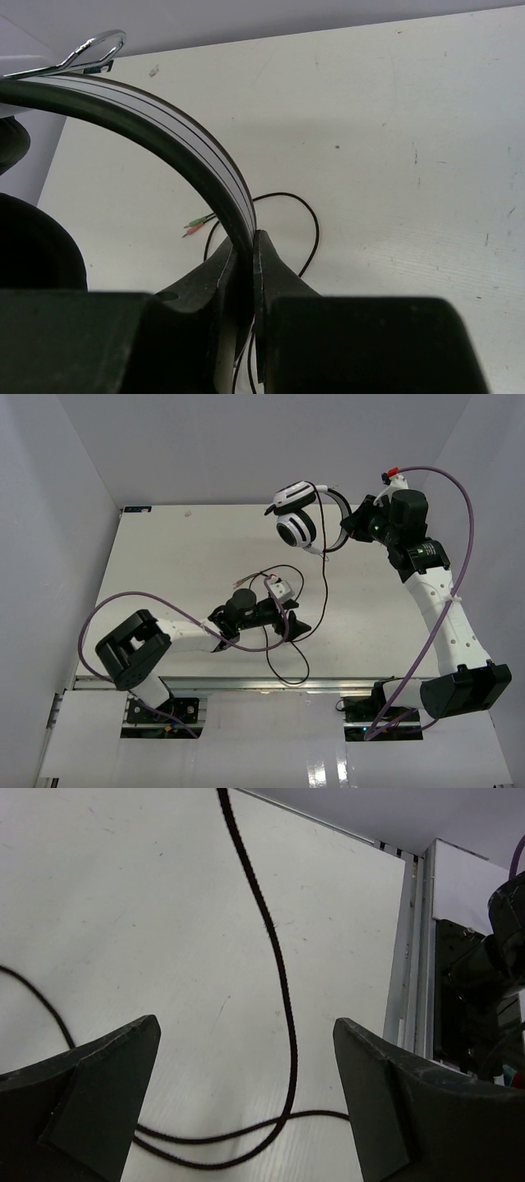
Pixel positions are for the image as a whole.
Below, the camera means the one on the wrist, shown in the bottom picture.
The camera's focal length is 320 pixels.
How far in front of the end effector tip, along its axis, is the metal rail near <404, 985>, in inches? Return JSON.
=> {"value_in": 6.1}
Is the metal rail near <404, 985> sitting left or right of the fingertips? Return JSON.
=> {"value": "right"}
